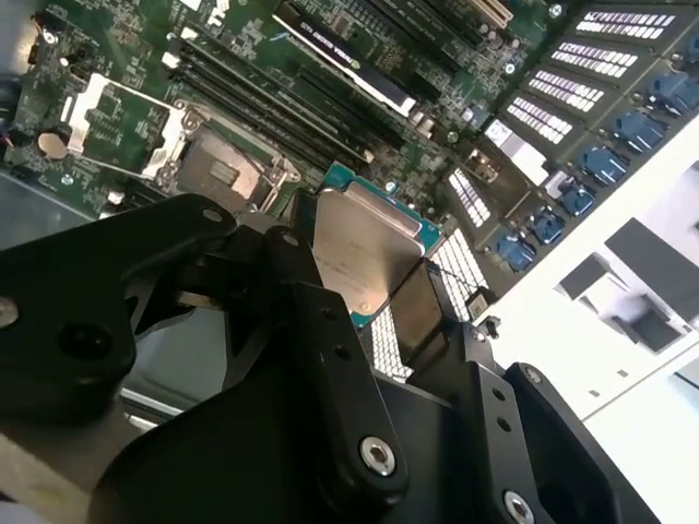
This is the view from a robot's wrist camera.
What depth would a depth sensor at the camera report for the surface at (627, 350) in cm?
The depth at the surface at (627, 350) is 47.4 cm.
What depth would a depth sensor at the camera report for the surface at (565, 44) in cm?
The depth at the surface at (565, 44) is 27.3 cm.
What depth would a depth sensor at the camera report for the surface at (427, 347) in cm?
The depth at the surface at (427, 347) is 12.6 cm.
